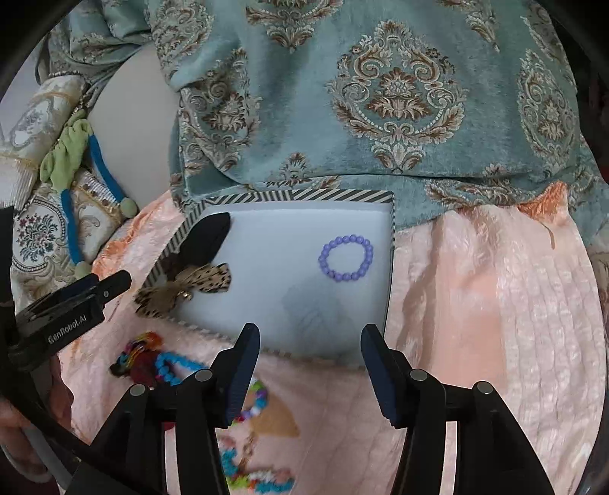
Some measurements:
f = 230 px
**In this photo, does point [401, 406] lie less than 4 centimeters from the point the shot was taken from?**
no

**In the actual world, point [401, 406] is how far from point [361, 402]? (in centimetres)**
13.2

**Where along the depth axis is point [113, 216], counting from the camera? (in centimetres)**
57.9

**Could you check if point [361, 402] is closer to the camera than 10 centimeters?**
no

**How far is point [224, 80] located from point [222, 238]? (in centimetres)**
30.2

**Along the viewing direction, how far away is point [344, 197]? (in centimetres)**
31.4

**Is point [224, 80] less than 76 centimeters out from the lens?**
yes

